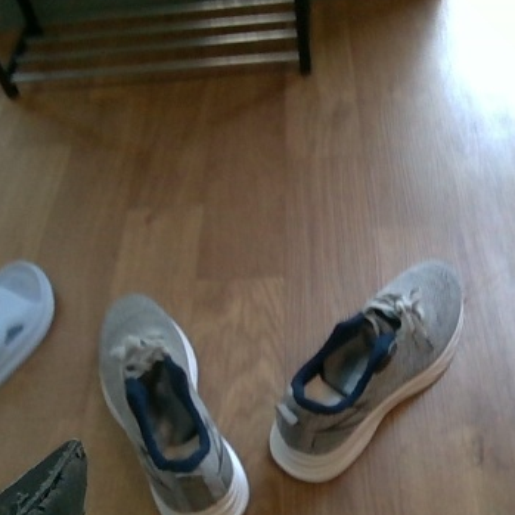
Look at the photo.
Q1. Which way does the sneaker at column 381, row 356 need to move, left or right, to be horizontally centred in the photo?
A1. Left

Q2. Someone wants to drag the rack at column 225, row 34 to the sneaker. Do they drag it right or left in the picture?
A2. Right

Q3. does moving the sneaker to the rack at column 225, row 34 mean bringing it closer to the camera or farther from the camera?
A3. Farther

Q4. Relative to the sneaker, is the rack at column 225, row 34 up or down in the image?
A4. Up

